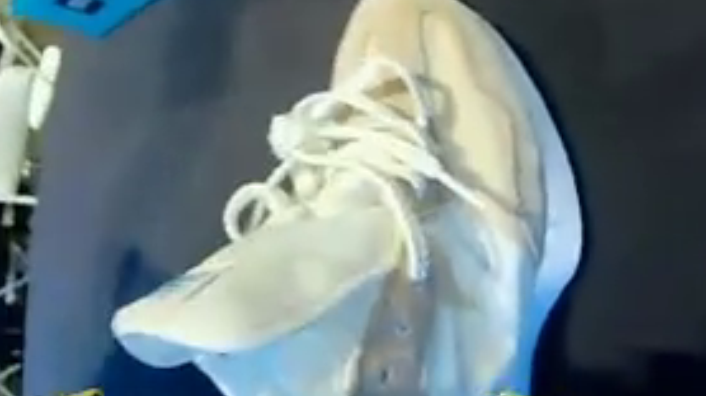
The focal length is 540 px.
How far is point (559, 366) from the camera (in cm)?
20.4
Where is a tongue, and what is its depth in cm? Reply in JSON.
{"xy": [270, 283], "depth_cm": 13.6}
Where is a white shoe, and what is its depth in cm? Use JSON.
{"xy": [394, 270], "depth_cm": 15.3}
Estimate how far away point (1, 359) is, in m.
2.89
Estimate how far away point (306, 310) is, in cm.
13.2
